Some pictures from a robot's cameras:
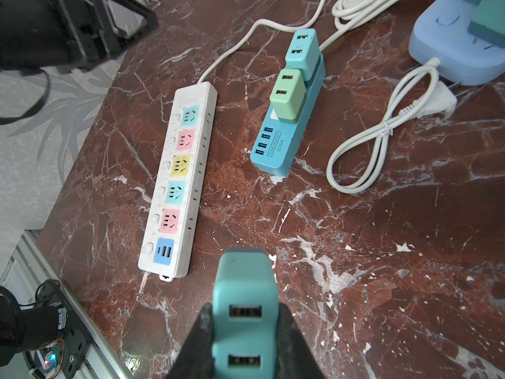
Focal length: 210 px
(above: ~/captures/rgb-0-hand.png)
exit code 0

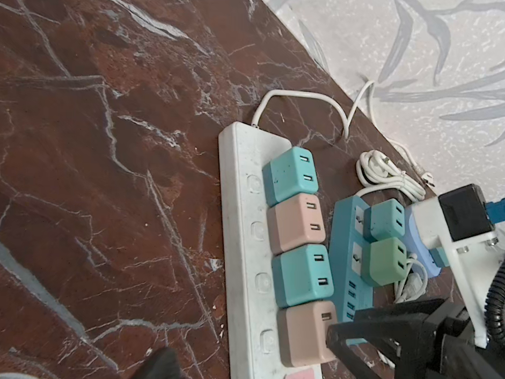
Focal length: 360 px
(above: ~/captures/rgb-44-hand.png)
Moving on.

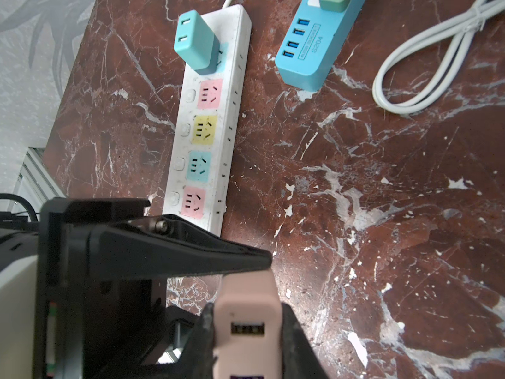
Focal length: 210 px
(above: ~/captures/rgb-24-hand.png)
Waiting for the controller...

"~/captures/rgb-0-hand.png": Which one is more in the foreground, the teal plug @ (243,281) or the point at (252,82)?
The teal plug @ (243,281)
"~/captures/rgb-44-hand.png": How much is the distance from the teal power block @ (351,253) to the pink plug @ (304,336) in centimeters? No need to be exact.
About 15cm
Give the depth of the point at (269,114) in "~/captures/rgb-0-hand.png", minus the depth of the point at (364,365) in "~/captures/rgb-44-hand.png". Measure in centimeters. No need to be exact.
5cm
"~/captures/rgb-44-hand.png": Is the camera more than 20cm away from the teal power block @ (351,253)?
Yes
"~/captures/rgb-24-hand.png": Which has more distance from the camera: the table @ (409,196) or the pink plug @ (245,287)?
The table
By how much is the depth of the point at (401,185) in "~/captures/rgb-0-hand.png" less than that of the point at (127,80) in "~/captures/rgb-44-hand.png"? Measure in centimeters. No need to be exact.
9cm
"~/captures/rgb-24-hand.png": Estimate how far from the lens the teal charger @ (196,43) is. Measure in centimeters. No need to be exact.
About 23cm
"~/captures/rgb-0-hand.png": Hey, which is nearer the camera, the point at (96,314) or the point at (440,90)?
The point at (440,90)
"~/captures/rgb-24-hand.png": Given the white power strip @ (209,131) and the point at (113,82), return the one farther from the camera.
The point at (113,82)
